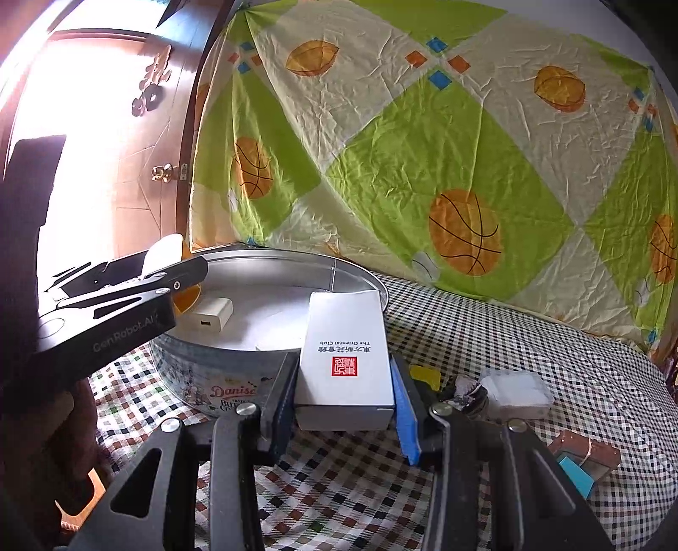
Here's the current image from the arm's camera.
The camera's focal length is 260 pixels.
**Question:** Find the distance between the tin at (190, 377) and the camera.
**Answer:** The range from the camera to the tin at (190, 377) is 150 millimeters.

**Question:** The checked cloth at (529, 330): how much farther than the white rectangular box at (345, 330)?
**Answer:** The camera's distance to the checked cloth at (529, 330) is greater than its distance to the white rectangular box at (345, 330) by 248 millimeters.

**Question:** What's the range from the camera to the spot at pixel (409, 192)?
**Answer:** In this image, the depth of the spot at pixel (409, 192) is roughly 462 millimeters.

